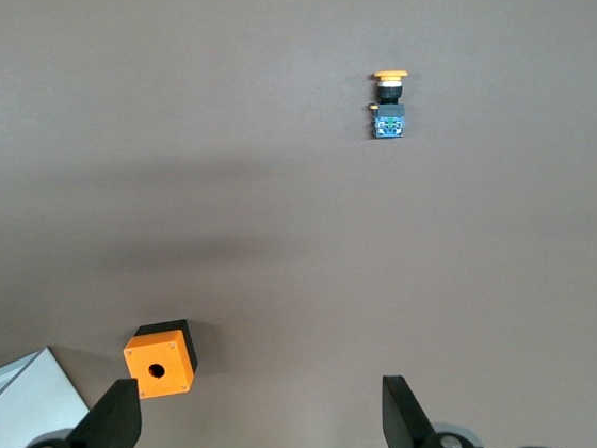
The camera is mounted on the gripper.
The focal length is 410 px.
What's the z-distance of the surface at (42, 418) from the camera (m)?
0.520 meters

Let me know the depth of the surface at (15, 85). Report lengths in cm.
50.5 centimeters

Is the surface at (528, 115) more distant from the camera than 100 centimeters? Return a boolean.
false

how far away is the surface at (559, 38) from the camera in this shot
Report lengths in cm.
51.0 centimeters

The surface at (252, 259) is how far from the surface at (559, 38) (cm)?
47.3 centimeters

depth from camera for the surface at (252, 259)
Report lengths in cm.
56.7 centimeters

